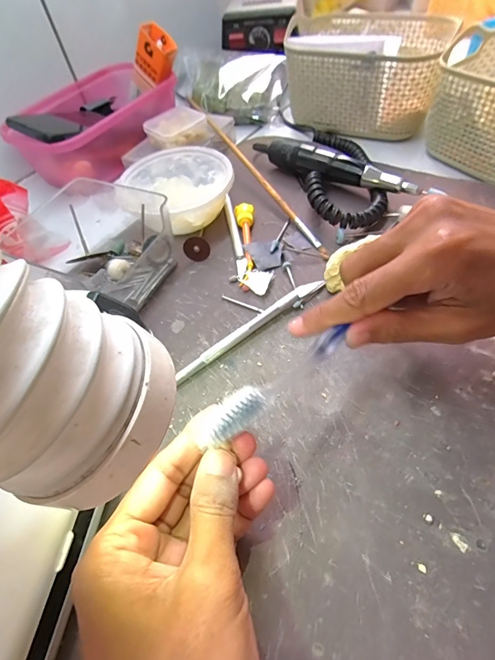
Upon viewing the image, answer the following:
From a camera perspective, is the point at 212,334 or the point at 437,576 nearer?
the point at 437,576

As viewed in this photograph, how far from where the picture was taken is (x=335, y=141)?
1.299 ft

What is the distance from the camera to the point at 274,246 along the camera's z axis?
1.034 feet

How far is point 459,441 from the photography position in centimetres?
20.9

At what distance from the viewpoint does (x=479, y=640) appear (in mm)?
159

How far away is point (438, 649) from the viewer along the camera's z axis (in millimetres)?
159

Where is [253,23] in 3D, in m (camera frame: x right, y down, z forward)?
(0.008, -0.401, 0.473)

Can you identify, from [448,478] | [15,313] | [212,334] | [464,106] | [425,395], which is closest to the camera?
[15,313]

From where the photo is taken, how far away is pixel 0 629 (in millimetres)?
133

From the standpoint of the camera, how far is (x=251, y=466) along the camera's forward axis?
0.178 meters

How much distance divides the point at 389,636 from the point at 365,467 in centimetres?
7.4

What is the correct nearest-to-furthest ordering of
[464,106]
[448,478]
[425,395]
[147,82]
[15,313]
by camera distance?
[15,313]
[448,478]
[425,395]
[464,106]
[147,82]

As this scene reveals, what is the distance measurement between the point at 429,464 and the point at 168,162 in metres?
0.332

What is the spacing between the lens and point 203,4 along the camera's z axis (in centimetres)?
54.9

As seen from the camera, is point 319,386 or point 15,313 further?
point 319,386

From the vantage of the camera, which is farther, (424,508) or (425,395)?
(425,395)

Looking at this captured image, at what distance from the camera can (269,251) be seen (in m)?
0.313

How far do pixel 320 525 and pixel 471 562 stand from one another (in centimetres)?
7.2

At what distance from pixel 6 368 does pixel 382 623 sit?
0.191 m

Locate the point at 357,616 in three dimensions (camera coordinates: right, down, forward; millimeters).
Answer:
(51, 133, 168)

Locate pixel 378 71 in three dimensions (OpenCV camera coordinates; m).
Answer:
(0.127, -0.252, 0.351)

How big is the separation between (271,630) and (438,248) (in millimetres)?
193

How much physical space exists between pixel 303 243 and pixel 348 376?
134 millimetres
